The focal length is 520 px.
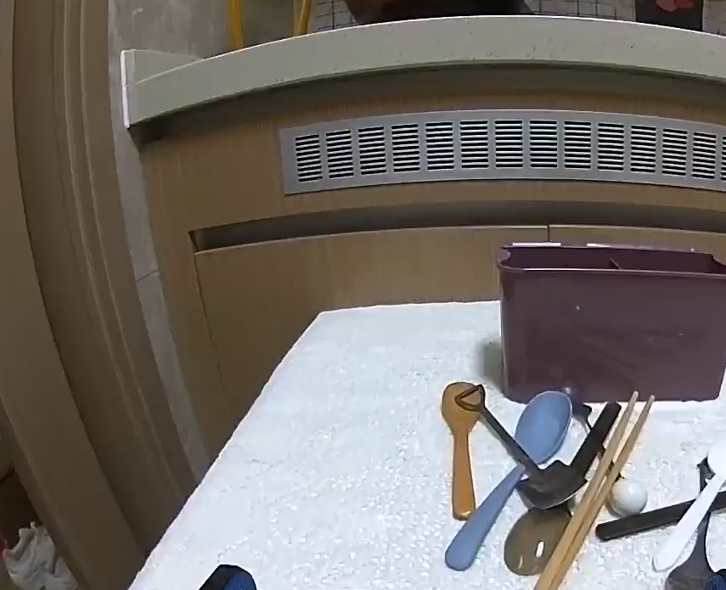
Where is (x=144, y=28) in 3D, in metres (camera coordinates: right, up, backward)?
(-0.311, 0.374, -0.605)

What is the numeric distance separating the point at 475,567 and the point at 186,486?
0.566 metres

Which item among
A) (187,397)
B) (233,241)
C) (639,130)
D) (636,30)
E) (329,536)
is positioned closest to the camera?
(329,536)

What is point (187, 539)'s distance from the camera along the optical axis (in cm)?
27.1

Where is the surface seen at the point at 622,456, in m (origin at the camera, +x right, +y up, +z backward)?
(0.158, -0.095, -0.279)

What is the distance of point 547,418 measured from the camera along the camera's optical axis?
31.7 centimetres

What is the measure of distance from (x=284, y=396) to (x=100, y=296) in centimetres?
30.0

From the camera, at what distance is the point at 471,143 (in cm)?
55.1

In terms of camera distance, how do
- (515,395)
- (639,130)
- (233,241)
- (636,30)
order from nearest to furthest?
1. (515,395)
2. (636,30)
3. (639,130)
4. (233,241)

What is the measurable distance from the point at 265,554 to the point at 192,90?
1.719 ft

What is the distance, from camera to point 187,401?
2.371 ft

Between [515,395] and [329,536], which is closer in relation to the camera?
[329,536]

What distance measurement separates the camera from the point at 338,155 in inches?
23.17

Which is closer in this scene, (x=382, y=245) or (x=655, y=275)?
(x=655, y=275)

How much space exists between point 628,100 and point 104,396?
70.2 cm

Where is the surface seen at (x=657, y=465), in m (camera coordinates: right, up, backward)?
(0.181, -0.101, -0.273)

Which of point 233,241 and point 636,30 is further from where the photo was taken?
point 233,241

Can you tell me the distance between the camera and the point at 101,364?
23.06 inches

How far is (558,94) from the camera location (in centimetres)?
51.6

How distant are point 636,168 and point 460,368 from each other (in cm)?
30.9

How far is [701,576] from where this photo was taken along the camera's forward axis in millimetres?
179

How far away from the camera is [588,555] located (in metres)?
0.215

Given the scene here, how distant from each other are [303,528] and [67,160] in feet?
1.611
